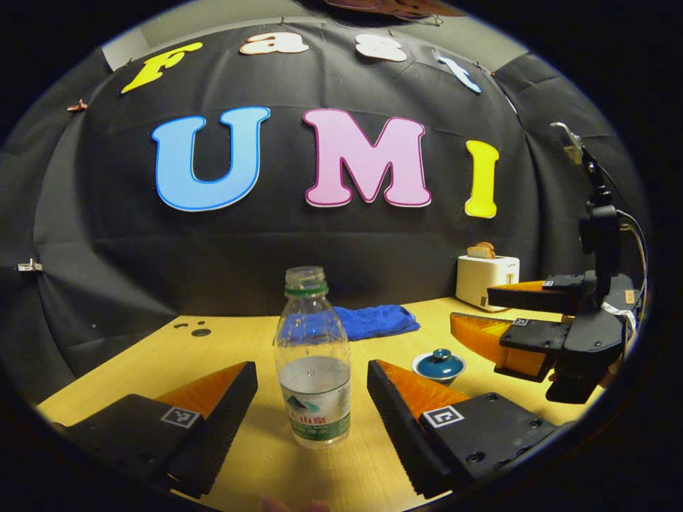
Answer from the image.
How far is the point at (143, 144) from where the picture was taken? 14.6 inches or so.
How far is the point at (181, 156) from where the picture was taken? 16.1 inches or so.
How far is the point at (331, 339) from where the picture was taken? 5.9 inches or so.
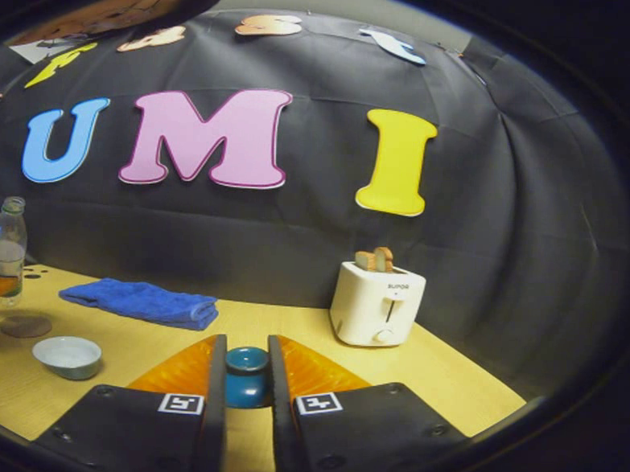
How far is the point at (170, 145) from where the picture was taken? 19.1 inches or so.
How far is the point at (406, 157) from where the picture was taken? 22.6 inches or so.
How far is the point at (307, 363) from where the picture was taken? 4.2 inches or so.
